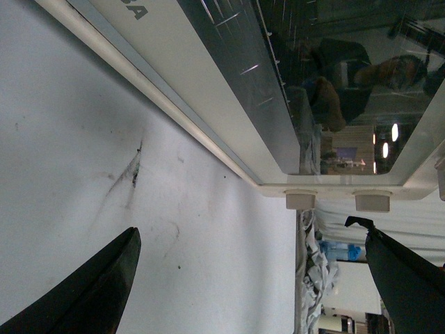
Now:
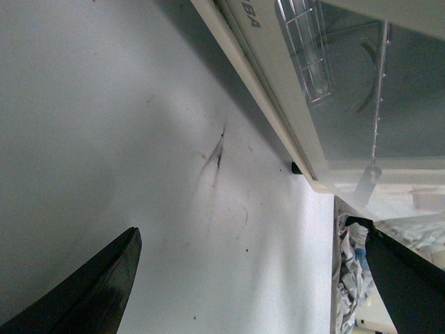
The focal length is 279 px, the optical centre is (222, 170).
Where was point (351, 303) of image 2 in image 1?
[316, 295]
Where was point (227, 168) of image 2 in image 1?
[148, 185]
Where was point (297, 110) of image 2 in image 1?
[218, 123]
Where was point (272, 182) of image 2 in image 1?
[214, 191]
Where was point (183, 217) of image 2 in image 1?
[81, 247]
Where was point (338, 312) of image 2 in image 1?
[304, 305]
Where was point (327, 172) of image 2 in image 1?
[269, 179]
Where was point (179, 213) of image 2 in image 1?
[73, 245]
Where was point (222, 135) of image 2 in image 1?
[138, 150]
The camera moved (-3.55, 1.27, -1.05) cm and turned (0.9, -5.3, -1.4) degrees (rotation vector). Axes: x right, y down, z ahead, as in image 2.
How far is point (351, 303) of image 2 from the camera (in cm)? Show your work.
Match in image 1: (316, 295)
Lens distortion: small
Without the rotation = (316, 295) rotated by (-0.9, 5.3, 1.4) degrees = (343, 308)
Shift in x = 343 - 351 = -8 px, too small to triangulate
Depth by eye ~ 97.8 cm
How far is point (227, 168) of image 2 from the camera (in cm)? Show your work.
Match in image 1: (148, 185)
Lens distortion: small
Without the rotation = (148, 185) rotated by (-0.9, 5.3, 1.4) degrees = (175, 188)
Shift in x = 175 - 227 = -52 px
Pixels from centre = 175 - 222 = -47 px
Depth = (focal length * move right - pixels from centre * move ahead) / shift = (279 * (-3.55) - (-47) * (-1.05)) / (-52) = (-990.45 - 49.35) / (-52) = -1039.8 / (-52) = 20.0 cm
